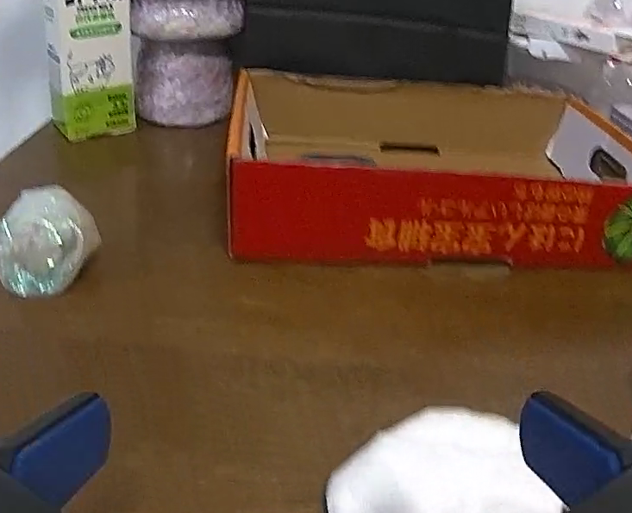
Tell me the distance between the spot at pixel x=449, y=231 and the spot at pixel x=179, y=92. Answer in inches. 13.5 in.
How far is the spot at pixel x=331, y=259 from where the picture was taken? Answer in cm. 42.0 cm.
